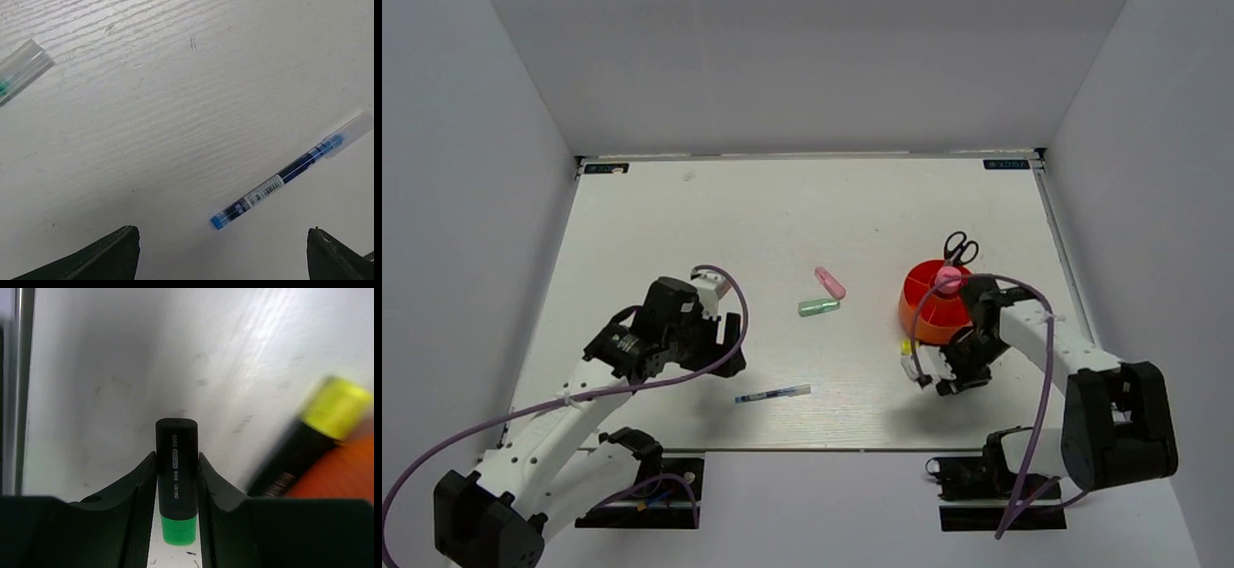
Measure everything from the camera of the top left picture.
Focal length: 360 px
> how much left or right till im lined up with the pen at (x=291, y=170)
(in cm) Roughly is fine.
right 5
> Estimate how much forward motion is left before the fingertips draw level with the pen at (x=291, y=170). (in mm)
96
